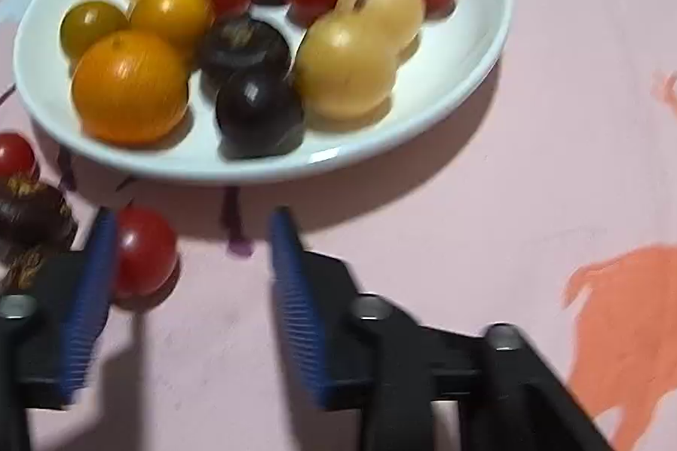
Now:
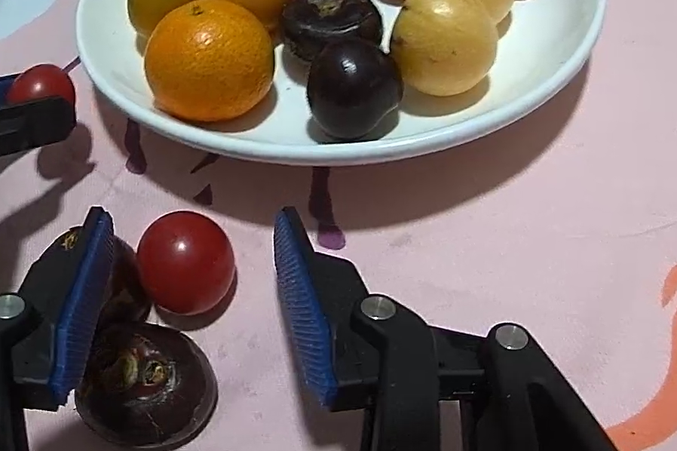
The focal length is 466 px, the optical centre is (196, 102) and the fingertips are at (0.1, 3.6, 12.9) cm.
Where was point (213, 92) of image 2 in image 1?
[130, 118]
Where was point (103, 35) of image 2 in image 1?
[37, 64]
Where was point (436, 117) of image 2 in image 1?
[337, 136]
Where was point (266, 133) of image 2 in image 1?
[182, 154]
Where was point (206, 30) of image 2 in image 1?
[124, 62]
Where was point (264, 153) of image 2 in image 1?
[177, 174]
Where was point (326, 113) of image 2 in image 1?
[233, 136]
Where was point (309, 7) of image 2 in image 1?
[223, 38]
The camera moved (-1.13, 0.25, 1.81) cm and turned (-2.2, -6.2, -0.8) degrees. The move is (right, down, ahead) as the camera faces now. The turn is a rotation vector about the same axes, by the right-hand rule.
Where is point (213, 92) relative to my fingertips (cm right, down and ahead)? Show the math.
Same point in image 1: (130, 118)
Lens distortion: small
With the camera's turn undone = (130, 118) rotated by (2.2, 6.2, 0.8) degrees = (181, 99)
Disparity in x = 181 − 213 = -32 px
Pixels from centre = 181 − 196 = -15 px
Depth = (focal length × move right − pixels from centre × move ahead) ÷ disparity = (466 × (-1.13) − (-15) × 1.81) ÷ (-32) = (-526.58 − (-27.15)) ÷ (-32) = -499.43 ÷ (-32) = 15.6 cm
Right of the camera = (x − centre x) × depth ÷ focal length = (213 − 196) × 15.6 ÷ 466 = 0.6 cm
Down from the camera = (y − centre y) × depth ÷ focal length = (92 − 102) × 15.6 ÷ 466 = -0.3 cm
Offset = (right, down, depth) − fingertips = (0.6, -0.3, 15.6) − (0.1, 3.6, 12.9) = (0.5, -3.9, 2.7) cm
Would closing now pinch that exact spot? no
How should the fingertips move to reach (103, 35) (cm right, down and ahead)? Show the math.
Same point in image 1: (37, 64)
Lens distortion: too large to triangulate
Depth ≈ 21.4 cm
Right of the camera = (x − centre x) × depth ÷ focal length = (103 − 196) × 21.4 ÷ 466 = -4.3 cm
Down from the camera = (y − centre y) × depth ÷ focal length = (35 − 102) × 21.4 ÷ 466 = -3.1 cm
Offset = (right, down, depth) − fingertips = (-4.3, -3.1, 21.4) − (0.1, 3.6, 12.9) = (-4.4, -6.7, 8.5) cm
Would closing now pinch that exact spot? no
